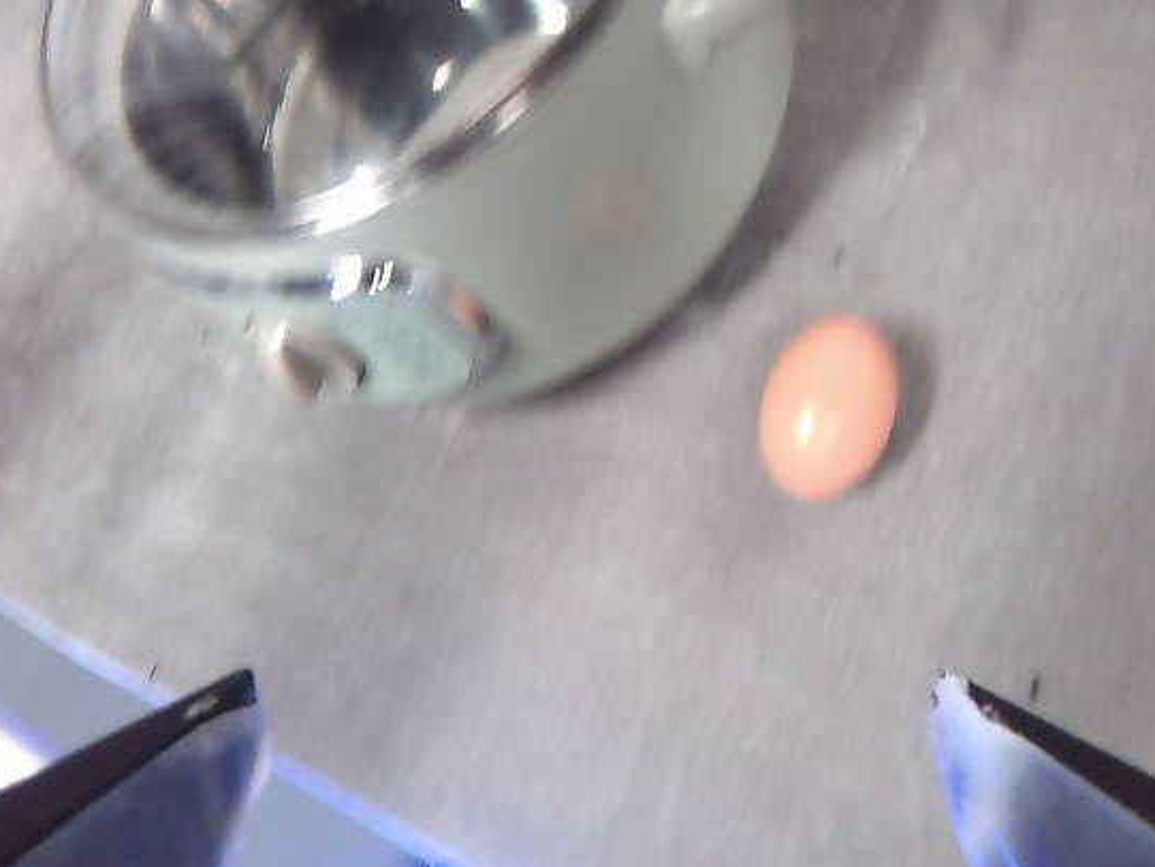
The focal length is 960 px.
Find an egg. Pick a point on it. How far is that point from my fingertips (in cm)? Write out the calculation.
Where the fingertips would meet: pixel (601, 694), depth ≈ 13.4 cm
Egg: pixel (829, 404), depth ≈ 30.7 cm
Forward = object depth − fingertip depth = 30.7 − 13.4 = 17.3 cm
Right of the fingertips ≈ 7.3 cm
Down from the fingertips ≈ -5.9 cm
Straight-line distance = √(forward² + right² + down²) = √(17.3² + 7.3² + (-5.9)²) = 19.7 cm
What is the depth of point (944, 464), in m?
0.324
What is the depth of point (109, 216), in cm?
31.1
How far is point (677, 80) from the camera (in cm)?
28.3
